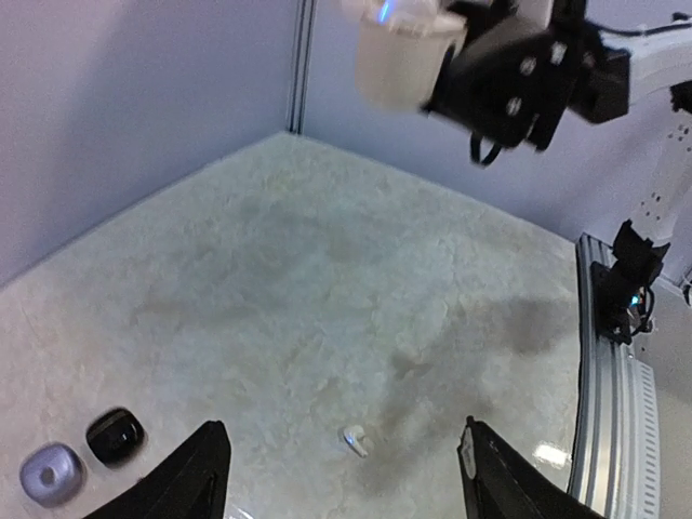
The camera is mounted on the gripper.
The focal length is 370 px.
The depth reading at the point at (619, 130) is 21.4 inches.
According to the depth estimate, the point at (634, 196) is 23.0 inches from the camera.
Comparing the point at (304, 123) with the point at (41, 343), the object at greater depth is the point at (304, 123).
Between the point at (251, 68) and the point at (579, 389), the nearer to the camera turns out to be the point at (579, 389).
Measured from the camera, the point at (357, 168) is 29.0 inches away.
